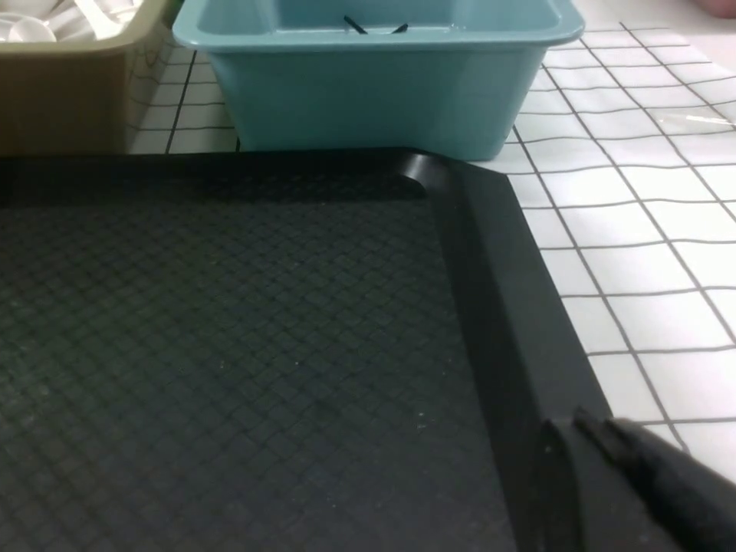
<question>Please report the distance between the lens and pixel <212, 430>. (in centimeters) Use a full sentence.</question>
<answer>From the lens, pixel <212, 430> is about 29.0cm away.</answer>
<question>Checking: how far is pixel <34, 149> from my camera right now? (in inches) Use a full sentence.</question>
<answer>The camera sees pixel <34, 149> at a depth of 17.6in.</answer>
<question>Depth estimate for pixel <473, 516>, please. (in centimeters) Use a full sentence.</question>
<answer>Pixel <473, 516> lies at roughly 26.0cm from the camera.</answer>
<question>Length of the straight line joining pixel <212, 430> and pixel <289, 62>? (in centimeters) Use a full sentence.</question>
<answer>The 3D distance between pixel <212, 430> and pixel <289, 62> comes to 22.3cm.</answer>
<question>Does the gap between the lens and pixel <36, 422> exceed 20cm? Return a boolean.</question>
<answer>True</answer>
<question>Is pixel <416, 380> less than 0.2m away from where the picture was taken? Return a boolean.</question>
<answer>False</answer>
